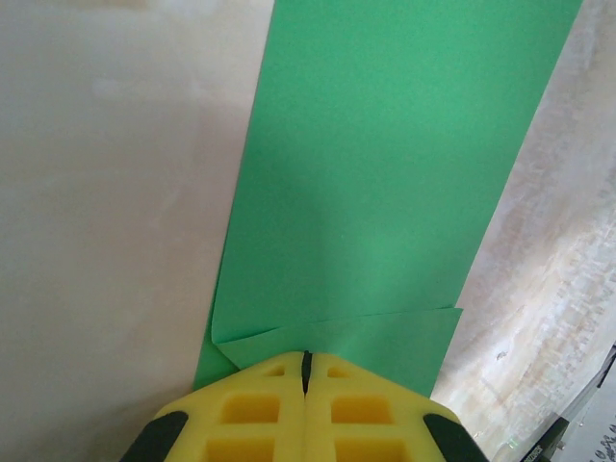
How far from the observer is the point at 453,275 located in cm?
12.8

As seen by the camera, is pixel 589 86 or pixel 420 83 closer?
pixel 420 83

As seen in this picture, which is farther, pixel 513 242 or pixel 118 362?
pixel 513 242

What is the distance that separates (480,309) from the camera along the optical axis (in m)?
0.156

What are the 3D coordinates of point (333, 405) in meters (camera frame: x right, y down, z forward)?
(0.006, 0.032, 0.070)

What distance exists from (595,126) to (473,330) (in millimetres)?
101

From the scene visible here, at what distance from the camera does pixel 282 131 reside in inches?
2.57

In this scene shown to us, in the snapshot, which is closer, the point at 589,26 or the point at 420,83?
the point at 420,83

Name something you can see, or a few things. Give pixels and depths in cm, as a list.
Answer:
- paper (385, 173): 8.6 cm

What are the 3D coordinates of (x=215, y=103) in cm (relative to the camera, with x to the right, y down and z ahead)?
(-1.3, -2.0, 5.7)

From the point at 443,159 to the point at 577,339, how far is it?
32.9 cm

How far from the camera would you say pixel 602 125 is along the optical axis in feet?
0.537

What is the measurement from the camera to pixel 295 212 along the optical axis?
0.243 ft

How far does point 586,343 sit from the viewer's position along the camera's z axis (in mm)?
371

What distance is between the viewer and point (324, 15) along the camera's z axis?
0.062 meters

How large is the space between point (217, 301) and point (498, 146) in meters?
0.094

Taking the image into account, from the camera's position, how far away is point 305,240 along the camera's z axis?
0.259 ft
